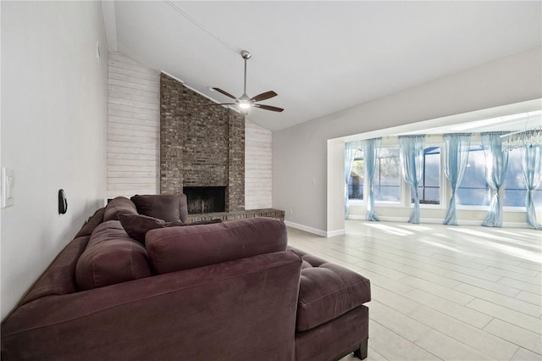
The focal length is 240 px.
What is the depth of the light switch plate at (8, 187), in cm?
82.8
